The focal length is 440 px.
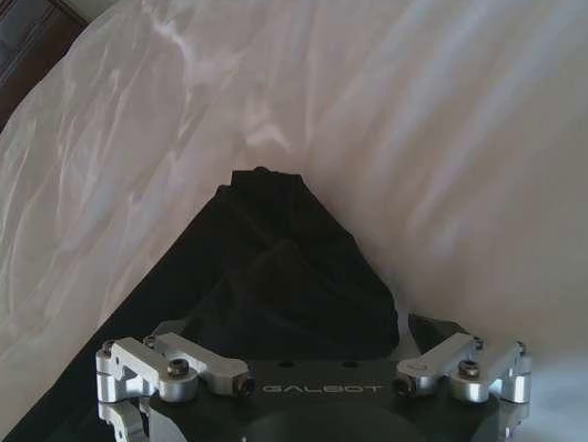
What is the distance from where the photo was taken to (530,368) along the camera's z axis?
15.5cm

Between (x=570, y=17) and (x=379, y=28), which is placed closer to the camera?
(x=570, y=17)

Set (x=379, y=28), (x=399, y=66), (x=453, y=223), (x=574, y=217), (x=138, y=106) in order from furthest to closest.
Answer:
1. (x=138, y=106)
2. (x=379, y=28)
3. (x=399, y=66)
4. (x=453, y=223)
5. (x=574, y=217)

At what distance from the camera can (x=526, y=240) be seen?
18.8cm

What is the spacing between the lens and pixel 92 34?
1243 mm

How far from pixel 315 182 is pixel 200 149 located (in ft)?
0.53

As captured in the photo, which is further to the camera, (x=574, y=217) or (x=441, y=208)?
(x=441, y=208)

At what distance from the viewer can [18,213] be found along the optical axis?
27.10 inches

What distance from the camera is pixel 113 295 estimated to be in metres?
0.38

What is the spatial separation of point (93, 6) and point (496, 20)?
3.34 meters

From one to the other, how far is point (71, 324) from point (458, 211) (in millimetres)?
351

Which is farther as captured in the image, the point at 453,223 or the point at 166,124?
the point at 166,124

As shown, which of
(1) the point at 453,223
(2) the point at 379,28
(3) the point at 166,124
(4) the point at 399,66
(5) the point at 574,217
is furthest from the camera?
(3) the point at 166,124

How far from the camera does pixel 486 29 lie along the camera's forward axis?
261 millimetres

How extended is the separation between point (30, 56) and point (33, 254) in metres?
2.53

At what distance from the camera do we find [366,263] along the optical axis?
231 mm

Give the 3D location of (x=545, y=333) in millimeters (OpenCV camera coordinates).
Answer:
(95, 43, 165)

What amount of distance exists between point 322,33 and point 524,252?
263 millimetres

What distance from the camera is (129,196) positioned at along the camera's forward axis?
18.30 inches

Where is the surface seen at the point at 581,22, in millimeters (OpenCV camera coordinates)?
(146, -100, 221)

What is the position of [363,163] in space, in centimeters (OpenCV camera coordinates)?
(4.4, -3.6, 27.8)

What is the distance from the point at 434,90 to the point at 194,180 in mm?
226

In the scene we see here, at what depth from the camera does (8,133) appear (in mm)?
1205
